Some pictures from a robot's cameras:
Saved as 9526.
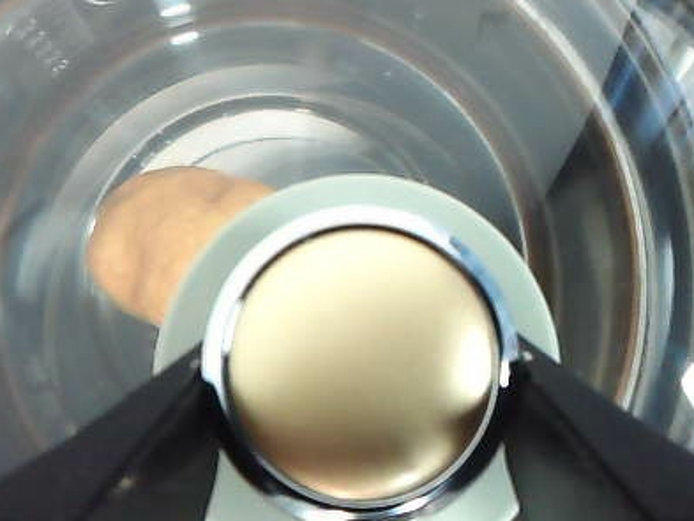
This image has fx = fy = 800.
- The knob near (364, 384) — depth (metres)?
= 0.110
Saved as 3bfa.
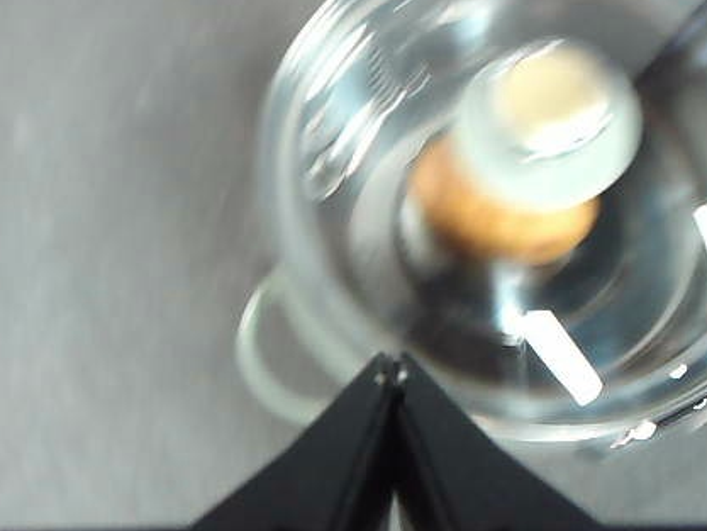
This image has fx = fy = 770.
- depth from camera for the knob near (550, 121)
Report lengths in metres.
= 0.274
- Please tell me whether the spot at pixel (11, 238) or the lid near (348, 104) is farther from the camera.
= spot at pixel (11, 238)
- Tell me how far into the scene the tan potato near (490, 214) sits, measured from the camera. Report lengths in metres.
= 0.331
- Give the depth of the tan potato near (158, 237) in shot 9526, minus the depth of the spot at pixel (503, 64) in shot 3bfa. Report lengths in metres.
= -0.076
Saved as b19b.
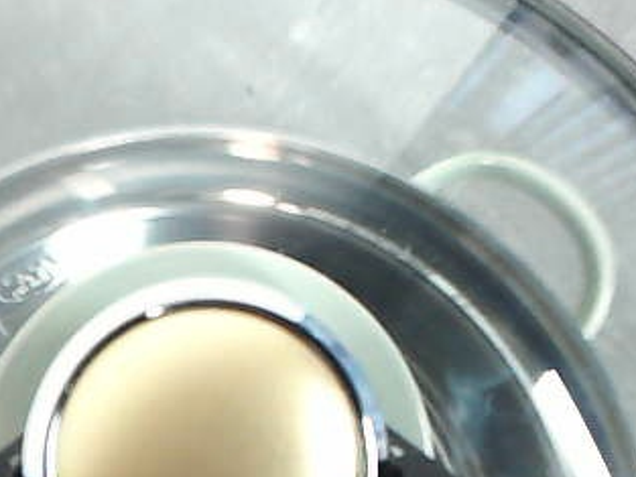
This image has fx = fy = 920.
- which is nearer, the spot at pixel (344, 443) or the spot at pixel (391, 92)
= spot at pixel (344, 443)
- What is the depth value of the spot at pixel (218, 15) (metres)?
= 0.450
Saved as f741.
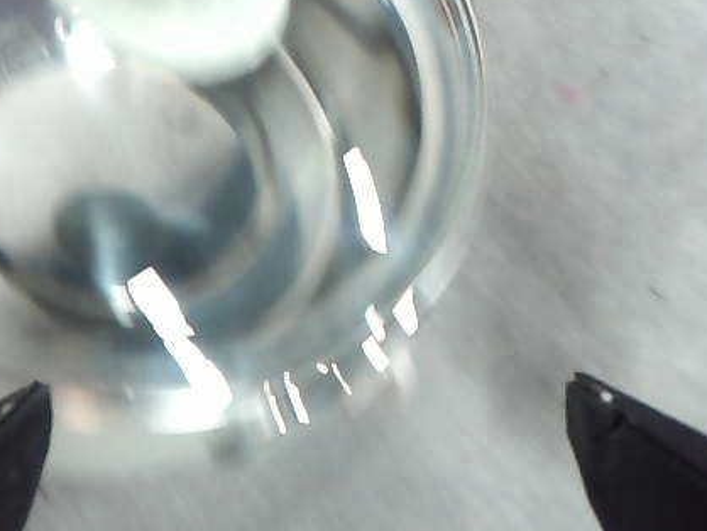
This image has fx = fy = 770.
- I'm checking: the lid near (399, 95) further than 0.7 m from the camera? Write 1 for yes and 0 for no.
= 0
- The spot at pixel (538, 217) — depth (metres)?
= 0.453
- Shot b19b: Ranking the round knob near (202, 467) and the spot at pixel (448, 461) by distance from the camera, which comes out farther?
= spot at pixel (448, 461)
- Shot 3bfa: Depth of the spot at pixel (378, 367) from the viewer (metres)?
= 0.124
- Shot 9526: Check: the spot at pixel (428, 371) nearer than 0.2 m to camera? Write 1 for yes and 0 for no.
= 1
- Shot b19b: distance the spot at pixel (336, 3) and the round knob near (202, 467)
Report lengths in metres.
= 0.387
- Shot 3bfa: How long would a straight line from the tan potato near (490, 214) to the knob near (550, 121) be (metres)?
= 0.065
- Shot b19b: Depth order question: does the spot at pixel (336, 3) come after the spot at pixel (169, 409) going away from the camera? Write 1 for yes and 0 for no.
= 1
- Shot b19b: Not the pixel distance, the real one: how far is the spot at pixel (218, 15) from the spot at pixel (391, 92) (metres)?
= 0.091
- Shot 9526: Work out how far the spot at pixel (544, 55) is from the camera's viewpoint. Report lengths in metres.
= 0.212
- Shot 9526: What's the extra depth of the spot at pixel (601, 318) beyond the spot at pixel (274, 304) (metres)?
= 0.106
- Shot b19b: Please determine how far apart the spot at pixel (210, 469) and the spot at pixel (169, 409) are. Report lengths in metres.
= 0.009
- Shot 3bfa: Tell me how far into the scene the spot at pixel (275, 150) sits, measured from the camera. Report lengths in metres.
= 0.344
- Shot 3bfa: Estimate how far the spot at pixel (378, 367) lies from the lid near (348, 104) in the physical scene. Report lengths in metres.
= 0.260
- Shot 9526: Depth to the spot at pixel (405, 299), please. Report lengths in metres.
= 0.111
